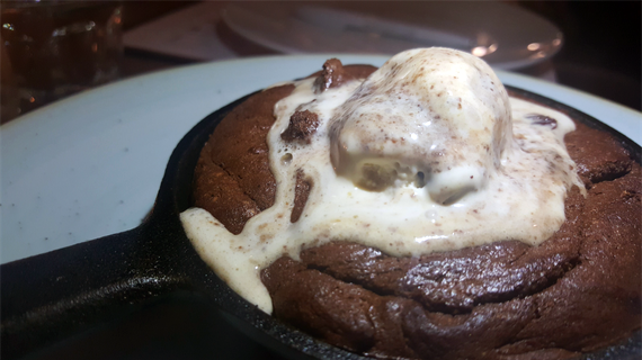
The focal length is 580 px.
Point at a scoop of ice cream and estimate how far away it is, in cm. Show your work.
Position in the image: (425, 126)
Edge pixels: (332, 149), (508, 104)
Size in the image = √((508 − 332)² + (149 − 104)²) = 182 px
Physical size ≈ 5.0 cm
Depth = focal length × physical size / size in the image = 580 × 5.0 / 182 = 15.9 cm
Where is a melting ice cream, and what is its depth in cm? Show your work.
Position in the image: (401, 170)
Edge pixels: (185, 227), (573, 126)
Size in the image = √((573 − 185)² + (227 − 126)²) = 401 px
Physical size ≈ 10.9 cm
Depth = focal length × physical size / size in the image = 580 × 10.9 / 401 = 15.8 cm
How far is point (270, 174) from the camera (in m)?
0.172
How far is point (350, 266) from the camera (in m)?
0.147
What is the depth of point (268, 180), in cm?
17.1
